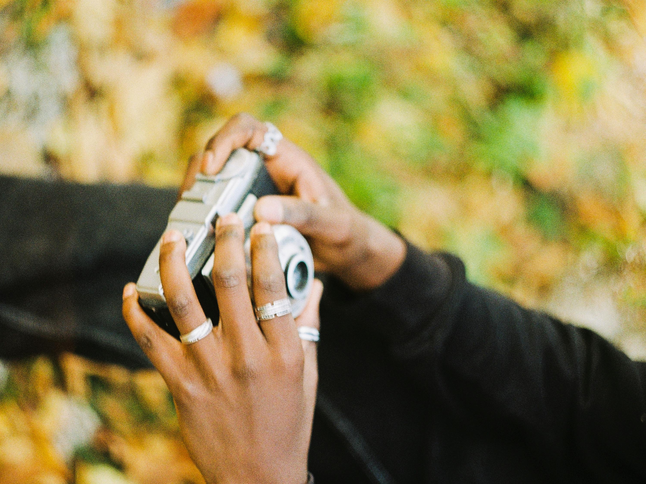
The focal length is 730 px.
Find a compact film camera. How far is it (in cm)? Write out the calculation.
Position in the image: (202, 238)
Opposite edges: (146, 311), (276, 191)
Span in pixels = √((276 − 146)² + (311 − 191)²) = 177 px
True span ≈ 10.5 cm
Depth = focal length × true span ÷ span in pixels = 730 × 10.5 ÷ 177 = 43.3 cm
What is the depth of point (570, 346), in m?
0.534
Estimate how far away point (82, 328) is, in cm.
60.4
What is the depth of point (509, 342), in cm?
52.4
